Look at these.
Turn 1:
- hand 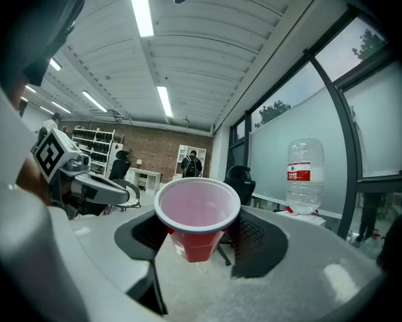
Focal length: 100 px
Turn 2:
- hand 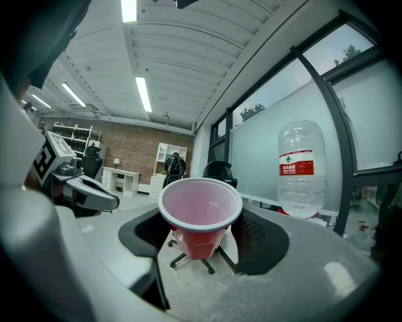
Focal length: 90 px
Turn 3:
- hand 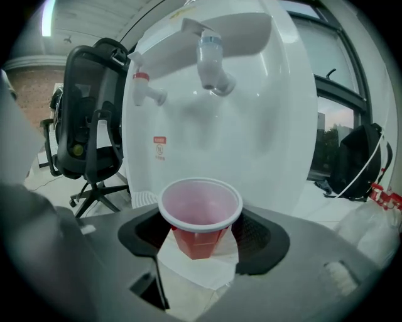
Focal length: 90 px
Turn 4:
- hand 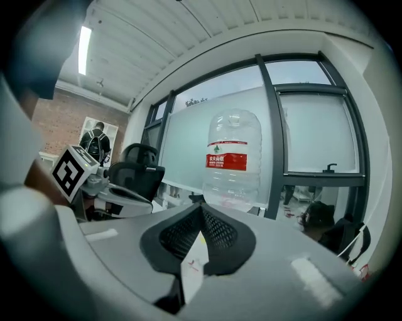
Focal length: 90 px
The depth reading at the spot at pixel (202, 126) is 116 cm.
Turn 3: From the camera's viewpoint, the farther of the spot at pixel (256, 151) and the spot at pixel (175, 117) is the spot at pixel (175, 117).
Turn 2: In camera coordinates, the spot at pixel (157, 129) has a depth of 322 cm.
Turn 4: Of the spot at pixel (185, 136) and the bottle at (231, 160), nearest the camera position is the bottle at (231, 160).
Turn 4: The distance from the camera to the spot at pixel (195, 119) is 125 cm.
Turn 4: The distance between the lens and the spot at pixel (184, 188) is 118 cm.
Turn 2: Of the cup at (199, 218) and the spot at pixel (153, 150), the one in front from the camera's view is the cup at (199, 218).
